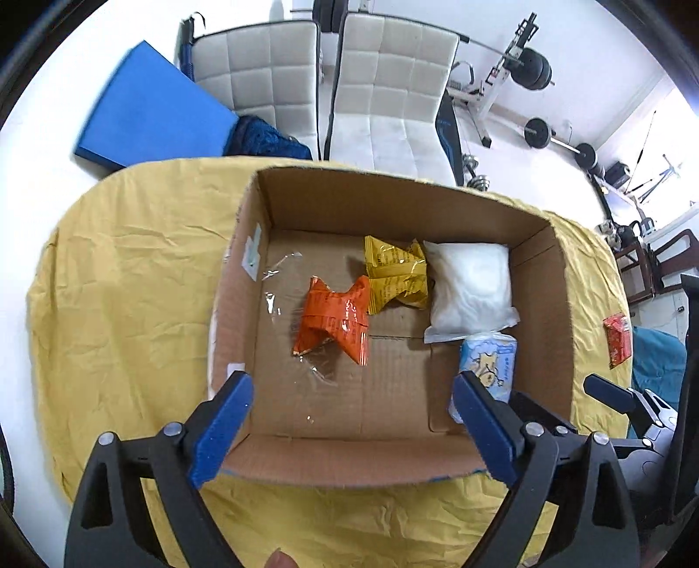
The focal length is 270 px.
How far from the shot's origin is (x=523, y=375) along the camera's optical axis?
270 millimetres

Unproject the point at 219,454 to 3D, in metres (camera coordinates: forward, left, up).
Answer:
(0.076, 0.048, -0.057)

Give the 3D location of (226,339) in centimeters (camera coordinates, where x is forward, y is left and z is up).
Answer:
(19.1, 9.9, -3.4)

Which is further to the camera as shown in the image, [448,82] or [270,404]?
[448,82]

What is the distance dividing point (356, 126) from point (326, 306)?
0.82m

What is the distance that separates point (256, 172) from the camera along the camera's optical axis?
0.21m

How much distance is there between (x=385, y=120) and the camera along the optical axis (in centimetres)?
82.1

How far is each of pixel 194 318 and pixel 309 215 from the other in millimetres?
176

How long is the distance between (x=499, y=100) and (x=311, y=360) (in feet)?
7.95

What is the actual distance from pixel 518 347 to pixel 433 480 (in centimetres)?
20.9

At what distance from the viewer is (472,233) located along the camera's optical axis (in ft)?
0.95

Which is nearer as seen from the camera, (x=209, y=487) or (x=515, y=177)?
(x=209, y=487)

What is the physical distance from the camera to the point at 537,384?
0.24 m

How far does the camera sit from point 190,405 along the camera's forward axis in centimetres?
24.1

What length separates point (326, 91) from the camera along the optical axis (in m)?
0.88

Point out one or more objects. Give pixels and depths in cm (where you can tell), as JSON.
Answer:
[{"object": "yellow snack bag", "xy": [396, 272], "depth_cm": 26.9}, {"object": "blue mat", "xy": [152, 105]}, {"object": "open cardboard box", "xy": [541, 270], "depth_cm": 26.0}, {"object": "orange snack bag", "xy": [334, 321], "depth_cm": 23.5}, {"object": "white soft pack", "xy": [469, 286], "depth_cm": 26.0}, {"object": "cartoon", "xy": [488, 360], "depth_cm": 24.7}]

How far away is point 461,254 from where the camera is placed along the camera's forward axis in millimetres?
270

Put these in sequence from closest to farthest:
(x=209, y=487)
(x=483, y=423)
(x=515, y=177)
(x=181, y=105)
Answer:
(x=483, y=423) → (x=209, y=487) → (x=181, y=105) → (x=515, y=177)
